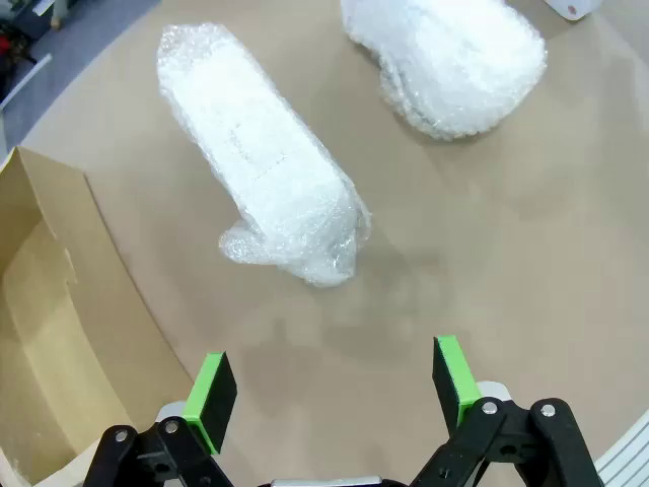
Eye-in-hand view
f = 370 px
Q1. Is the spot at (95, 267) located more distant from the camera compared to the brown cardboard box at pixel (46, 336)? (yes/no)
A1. No

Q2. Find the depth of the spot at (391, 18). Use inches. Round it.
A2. 8 inches

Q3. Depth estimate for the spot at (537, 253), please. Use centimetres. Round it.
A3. 23 centimetres

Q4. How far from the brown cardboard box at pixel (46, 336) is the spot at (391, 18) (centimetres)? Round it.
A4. 40 centimetres

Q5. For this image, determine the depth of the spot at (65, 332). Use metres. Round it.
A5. 0.28 metres

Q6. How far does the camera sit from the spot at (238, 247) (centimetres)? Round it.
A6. 18 centimetres

